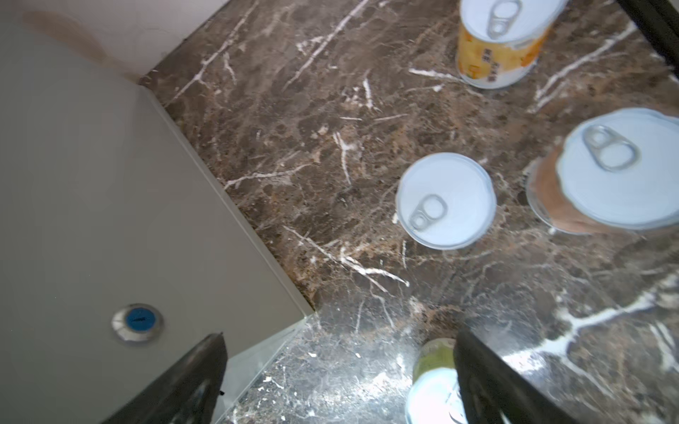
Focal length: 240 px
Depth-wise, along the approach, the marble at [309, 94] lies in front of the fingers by 30.6cm.
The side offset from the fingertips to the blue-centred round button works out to 12.1cm left.
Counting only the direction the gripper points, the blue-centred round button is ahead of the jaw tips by 4.2cm.
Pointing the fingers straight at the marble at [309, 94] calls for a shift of 3.7cm left and 7.3cm up.
